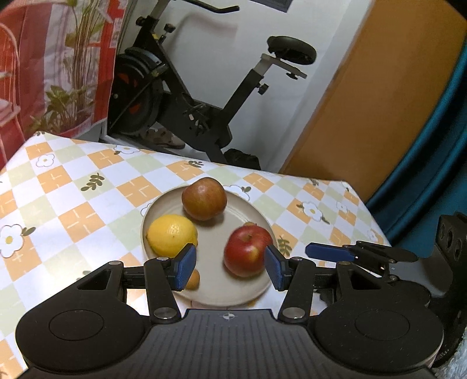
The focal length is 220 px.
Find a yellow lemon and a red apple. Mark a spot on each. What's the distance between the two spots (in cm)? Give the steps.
Yellow lemon: at (169, 232), depth ≈ 23.4 cm
Red apple: at (244, 252), depth ≈ 24.8 cm
Offset in the image plane ≈ 8.7 cm
Depth offset = 24.8 - 23.4 = 1.4 cm
Total distance = √(offset in the image plane² + depth offset²) = √(8.7² + 1.4²) = 8.8 cm
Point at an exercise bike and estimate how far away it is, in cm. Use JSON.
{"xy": [140, 103], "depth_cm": 96.5}
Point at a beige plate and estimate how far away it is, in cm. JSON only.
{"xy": [219, 290], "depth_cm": 25.6}
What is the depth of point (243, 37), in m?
0.909
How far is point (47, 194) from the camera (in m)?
0.251
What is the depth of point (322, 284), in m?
0.093
